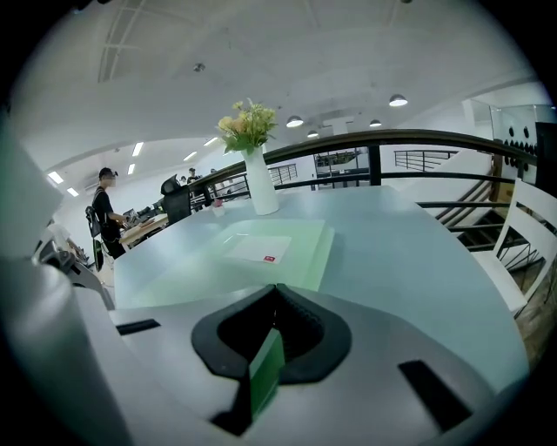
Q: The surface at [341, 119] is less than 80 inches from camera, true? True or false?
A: False.
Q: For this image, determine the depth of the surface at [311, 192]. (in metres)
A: I'd say 0.620 metres.
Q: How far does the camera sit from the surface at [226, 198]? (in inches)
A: Somewhere near 45.5 inches.
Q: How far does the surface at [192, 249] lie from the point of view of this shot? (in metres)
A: Roughly 0.329 metres from the viewpoint.
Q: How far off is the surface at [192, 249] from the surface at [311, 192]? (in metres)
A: Approximately 0.539 metres.
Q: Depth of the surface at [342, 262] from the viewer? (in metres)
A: The camera is 0.186 metres from the surface at [342, 262].
